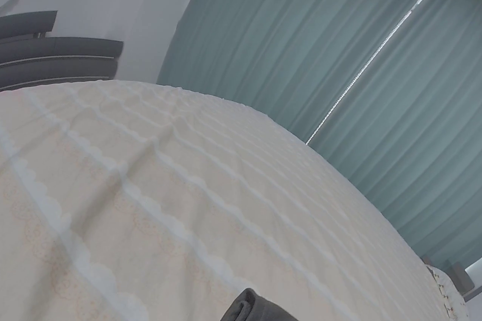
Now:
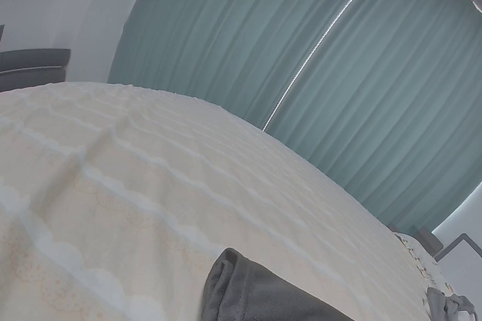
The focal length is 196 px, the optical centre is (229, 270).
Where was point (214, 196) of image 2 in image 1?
[246, 224]
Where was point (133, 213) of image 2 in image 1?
[166, 239]
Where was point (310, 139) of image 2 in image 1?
[354, 157]
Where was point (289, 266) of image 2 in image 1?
[307, 304]
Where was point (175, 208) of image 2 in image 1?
[206, 236]
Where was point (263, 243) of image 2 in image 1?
[286, 279]
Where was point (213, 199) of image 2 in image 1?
[245, 227]
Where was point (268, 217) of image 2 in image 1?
[296, 249]
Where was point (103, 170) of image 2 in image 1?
[143, 189]
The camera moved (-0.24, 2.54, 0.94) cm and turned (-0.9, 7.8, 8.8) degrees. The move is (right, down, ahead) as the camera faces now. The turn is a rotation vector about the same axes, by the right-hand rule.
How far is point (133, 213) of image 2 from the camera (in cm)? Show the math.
In image 1: (166, 239)
Lens distortion: too large to triangulate
Depth: about 13.6 cm
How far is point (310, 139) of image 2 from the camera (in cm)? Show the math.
In image 1: (354, 157)
Lens distortion: too large to triangulate
Depth: about 123.6 cm
